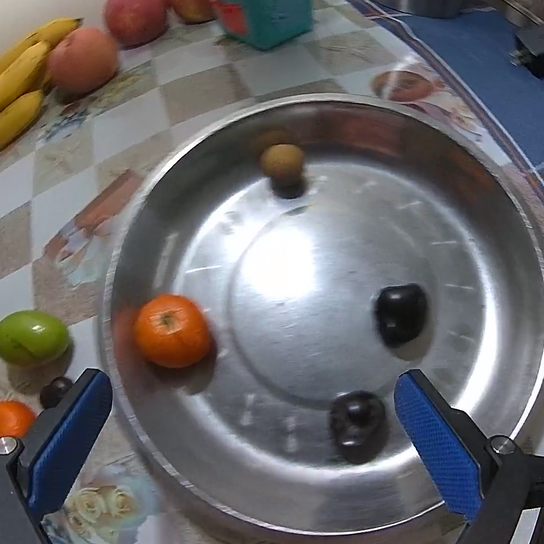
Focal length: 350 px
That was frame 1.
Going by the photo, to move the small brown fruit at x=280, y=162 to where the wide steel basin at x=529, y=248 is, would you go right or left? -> right
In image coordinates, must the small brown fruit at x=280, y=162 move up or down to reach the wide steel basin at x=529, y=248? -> down
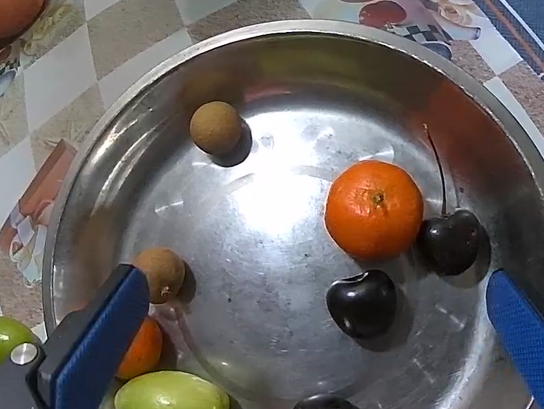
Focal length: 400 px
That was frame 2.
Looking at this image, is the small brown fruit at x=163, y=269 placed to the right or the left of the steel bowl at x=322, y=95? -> left
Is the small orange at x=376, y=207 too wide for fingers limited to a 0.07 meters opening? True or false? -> false
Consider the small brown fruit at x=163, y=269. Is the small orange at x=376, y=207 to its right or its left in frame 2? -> right
